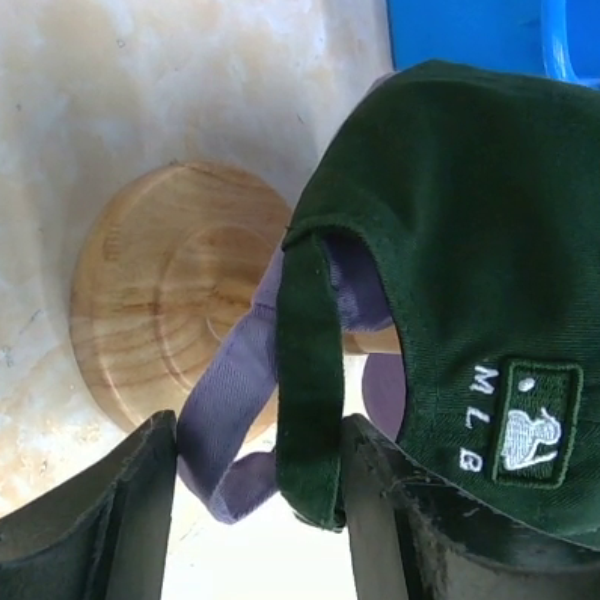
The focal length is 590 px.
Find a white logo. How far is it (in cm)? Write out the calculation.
Position in the image: (525, 434)
Edges: (504, 441), (560, 435)
Apparent size = sqrt((560 - 504)^2 + (441 - 435)^2) = 56 px
Real size: about 1.4 cm
Depth = focal length * real size / apparent size = 590 * 1.4 / 56 = 14.8 cm
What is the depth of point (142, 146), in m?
0.291
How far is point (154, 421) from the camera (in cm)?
13.6
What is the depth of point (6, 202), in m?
0.248
